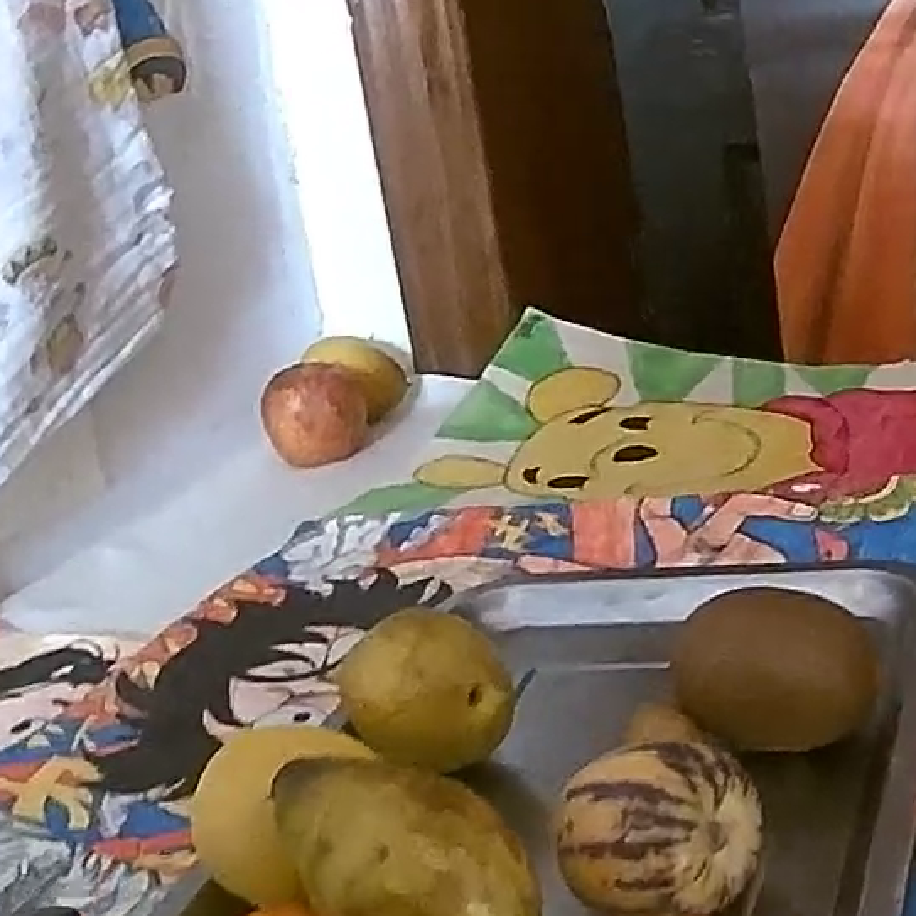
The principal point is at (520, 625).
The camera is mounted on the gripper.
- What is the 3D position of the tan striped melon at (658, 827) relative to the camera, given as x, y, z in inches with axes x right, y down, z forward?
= [1.4, 2.0, 11.8]
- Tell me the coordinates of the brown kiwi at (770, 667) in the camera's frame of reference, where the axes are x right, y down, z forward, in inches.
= [3.1, 0.6, 14.5]
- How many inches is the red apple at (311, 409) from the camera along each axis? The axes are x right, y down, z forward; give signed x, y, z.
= [-4.5, -4.8, 28.6]
